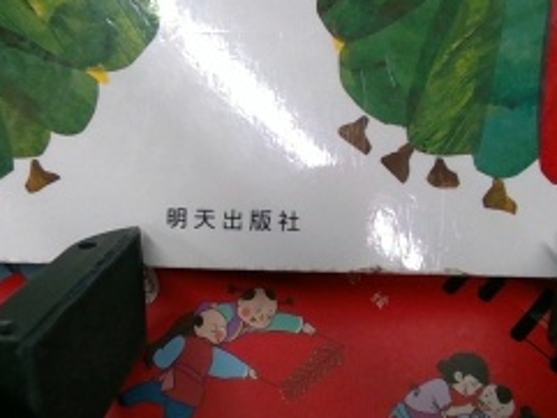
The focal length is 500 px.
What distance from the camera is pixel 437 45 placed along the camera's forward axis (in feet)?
0.284

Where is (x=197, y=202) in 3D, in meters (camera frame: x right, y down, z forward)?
(-0.014, -0.001, 0.087)

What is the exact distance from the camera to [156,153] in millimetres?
88

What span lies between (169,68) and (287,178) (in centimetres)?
3.3

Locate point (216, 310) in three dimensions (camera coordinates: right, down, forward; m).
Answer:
(-0.013, 0.021, 0.102)

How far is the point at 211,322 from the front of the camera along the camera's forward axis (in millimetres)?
101

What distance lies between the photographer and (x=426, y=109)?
0.283ft

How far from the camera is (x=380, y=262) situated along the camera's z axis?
9.0 centimetres

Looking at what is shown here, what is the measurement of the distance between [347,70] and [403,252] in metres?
0.034

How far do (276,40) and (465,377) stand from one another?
73 mm

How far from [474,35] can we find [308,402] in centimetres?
7.2

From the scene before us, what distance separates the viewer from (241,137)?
0.286 ft

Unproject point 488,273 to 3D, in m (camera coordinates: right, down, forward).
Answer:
(0.037, 0.011, 0.085)

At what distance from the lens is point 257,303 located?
103 millimetres

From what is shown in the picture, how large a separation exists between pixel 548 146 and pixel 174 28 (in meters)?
0.072

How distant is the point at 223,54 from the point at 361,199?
38 millimetres

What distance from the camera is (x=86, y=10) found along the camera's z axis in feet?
0.322

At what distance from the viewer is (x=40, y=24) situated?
9.8 centimetres
